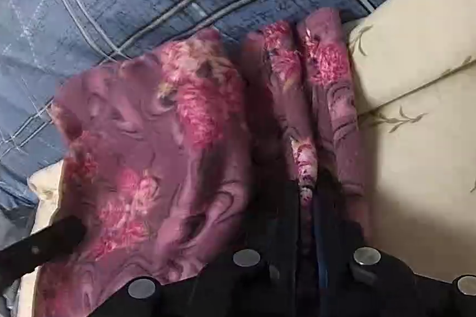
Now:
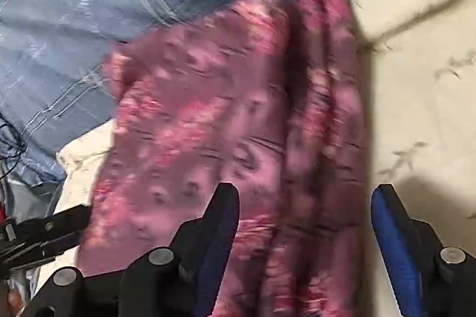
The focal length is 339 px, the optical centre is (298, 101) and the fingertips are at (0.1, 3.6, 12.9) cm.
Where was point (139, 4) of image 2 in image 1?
[81, 37]
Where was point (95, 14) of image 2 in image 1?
[38, 46]
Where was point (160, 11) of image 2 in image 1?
[104, 46]
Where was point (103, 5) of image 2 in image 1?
[45, 35]
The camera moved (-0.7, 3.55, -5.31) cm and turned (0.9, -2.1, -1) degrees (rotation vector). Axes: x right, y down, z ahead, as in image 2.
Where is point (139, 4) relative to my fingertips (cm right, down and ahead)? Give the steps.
Same point in image 1: (81, 37)
Lens distortion: too large to triangulate
Depth ≈ 24.4 cm
Right of the camera ≈ -12.8 cm
Down from the camera ≈ -7.8 cm
From the fingertips = (right, down, depth) - fingertips = (-12.8, -7.8, 24.4) - (0.1, 3.6, 12.9) = (-12.9, -11.4, 11.5) cm
Between the fingers? no
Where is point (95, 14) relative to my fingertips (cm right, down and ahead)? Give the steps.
Same point in image 1: (38, 46)
Lens distortion: too large to triangulate
Depth ≈ 26.2 cm
Right of the camera ≈ -18.5 cm
Down from the camera ≈ -7.9 cm
From the fingertips = (right, down, depth) - fingertips = (-18.5, -7.9, 26.2) - (0.1, 3.6, 12.9) = (-18.6, -11.5, 13.3) cm
Between the fingers? no
